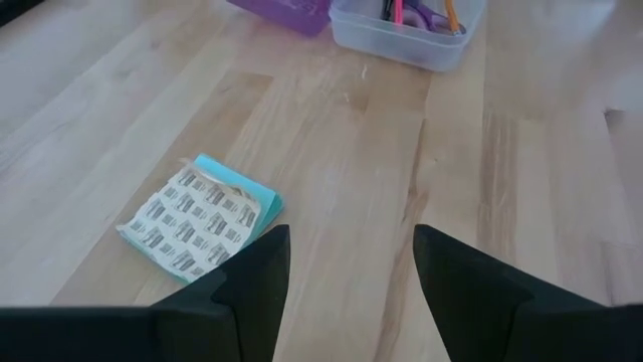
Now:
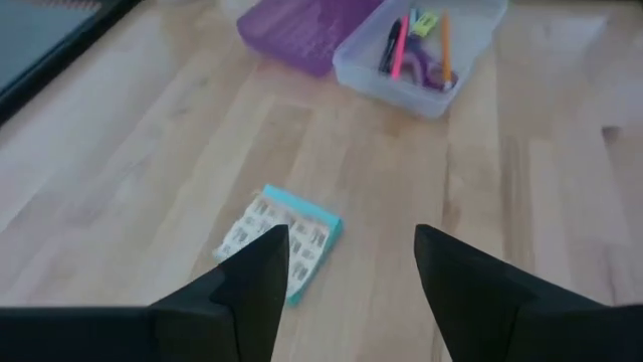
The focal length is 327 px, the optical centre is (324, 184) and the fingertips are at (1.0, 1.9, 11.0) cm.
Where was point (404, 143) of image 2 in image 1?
[371, 117]
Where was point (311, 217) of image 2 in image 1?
[242, 192]
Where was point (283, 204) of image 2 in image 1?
[214, 176]
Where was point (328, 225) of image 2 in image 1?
[260, 202]
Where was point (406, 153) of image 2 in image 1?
[373, 128]
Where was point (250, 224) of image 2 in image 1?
[171, 197]
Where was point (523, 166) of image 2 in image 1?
[510, 148]
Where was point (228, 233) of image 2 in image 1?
[142, 207]
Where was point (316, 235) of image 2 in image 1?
[246, 214]
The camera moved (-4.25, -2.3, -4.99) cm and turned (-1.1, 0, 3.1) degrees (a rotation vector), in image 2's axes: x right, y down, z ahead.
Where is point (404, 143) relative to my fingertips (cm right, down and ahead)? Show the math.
In image 1: (371, 117)
Lens distortion: small
Corrected for the turn = (371, 117) rotated by (1.1, 0, -3.1) degrees = (367, 108)
Parallax in x = 367 - 404 = -37 px
Pixels from centre = 367 - 324 = 43 px
Depth = (focal length * move right - pixels from centre * move ahead) / parallax = (327 * (-4.25) - 43 * (-4.99)) / (-37) = (-1389.75 - (-214.57)) / (-37) = -1175.18 / (-37) = 31.8 cm
Right of the camera = (x - centre x) * depth / focal length = (404 - 324) * 31.8 / 327 = 7.8 cm
Down from the camera = (y - centre y) * depth / focal length = (143 - 184) * 31.8 / 327 = -4.0 cm
From the fingertips = (right, down, depth) - fingertips = (7.8, -4.0, 31.8) - (1.0, 1.9, 11.0) = (6.8, -5.9, 20.8) cm
Would closing now pinch that exact spot? no
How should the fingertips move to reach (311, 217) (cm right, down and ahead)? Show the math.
In image 1: (242, 192)
Lens distortion: small
Corrected for the turn = (242, 192) rotated by (1.1, 0, -3.1) degrees = (242, 190)
Parallax in x = 242 - 311 = -69 px
Pixels from centre = 242 - 324 = -82 px
Depth = (focal length * move right - pixels from centre * move ahead) / parallax = (327 * (-4.25) - (-82) * (-4.99)) / (-69) = (-1389.75 - 409.18) / (-69) = -1798.93 / (-69) = 26.1 cm
Right of the camera = (x - centre x) * depth / focal length = (311 - 324) * 26.1 / 327 = -1.0 cm
Down from the camera = (y - centre y) * depth / focal length = (217 - 184) * 26.1 / 327 = 2.6 cm
From the fingertips = (right, down, depth) - fingertips = (-1.0, 2.6, 26.1) - (1.0, 1.9, 11.0) = (-2.0, 0.7, 15.1) cm
Would closing now pinch that exact spot? no
